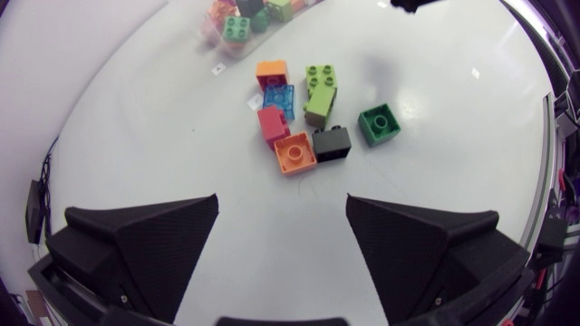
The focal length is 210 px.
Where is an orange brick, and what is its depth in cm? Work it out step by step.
Pixel: (270, 69)
Edges: (256, 77), (287, 69)
Apparent size = sqrt((287 - 256)^2 + (77 - 69)^2) = 32 px
True size ≈ 3.3 cm
Depth = focal length * true size / apparent size = 210 * 3.3 / 32 = 21.7 cm
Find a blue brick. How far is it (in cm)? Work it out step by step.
Pixel: (278, 94)
Edges: (264, 102), (293, 102)
Apparent size = 293 - 264 = 29 px
True size ≈ 3.0 cm
Depth = focal length * true size / apparent size = 210 * 3.0 / 29 = 21.7 cm
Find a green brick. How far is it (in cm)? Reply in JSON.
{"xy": [236, 23], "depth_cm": 20.3}
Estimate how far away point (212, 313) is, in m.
0.163
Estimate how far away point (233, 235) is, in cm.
18.9
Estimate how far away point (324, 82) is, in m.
0.203
